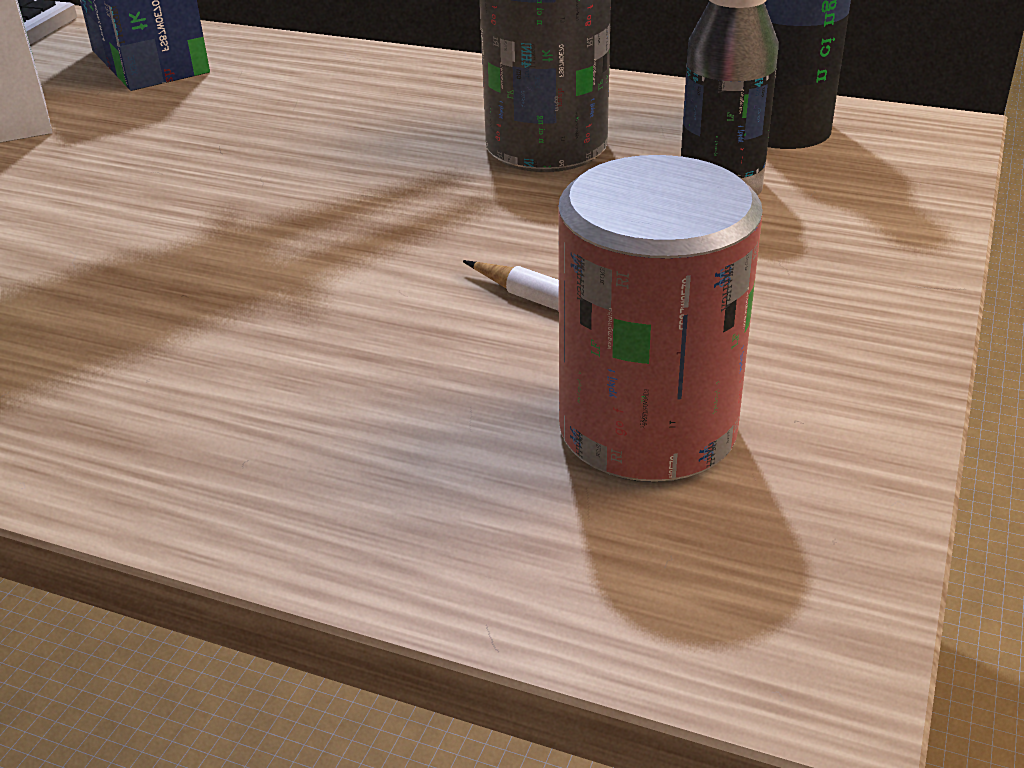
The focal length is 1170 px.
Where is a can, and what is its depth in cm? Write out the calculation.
Location: (654, 314)
Opposite edges: (660, 155), (660, 481)
Size in the image = 481 − 155 = 326 px
Real size ≈ 12.6 cm
Depth = focal length × real size / size in the image = 1170 × 12.6 / 326 = 45.2 cm
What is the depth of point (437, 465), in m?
0.477
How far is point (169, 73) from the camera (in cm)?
81.1
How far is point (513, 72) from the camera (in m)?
0.652
